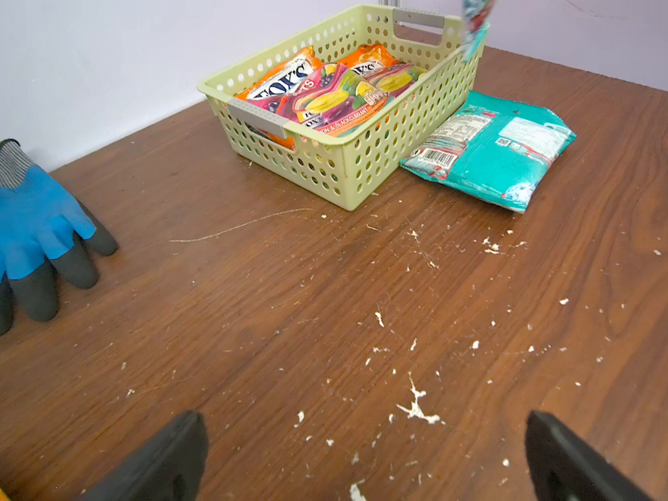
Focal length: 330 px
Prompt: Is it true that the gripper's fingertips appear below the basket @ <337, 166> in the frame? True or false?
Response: true

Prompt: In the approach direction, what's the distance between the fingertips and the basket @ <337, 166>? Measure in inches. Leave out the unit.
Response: 9

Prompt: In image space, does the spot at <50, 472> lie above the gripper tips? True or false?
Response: false

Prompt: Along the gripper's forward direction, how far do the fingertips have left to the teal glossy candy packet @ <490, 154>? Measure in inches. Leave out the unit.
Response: 11

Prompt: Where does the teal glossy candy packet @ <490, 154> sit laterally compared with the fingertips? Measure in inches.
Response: 5 to the right

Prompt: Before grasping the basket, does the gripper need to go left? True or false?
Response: true

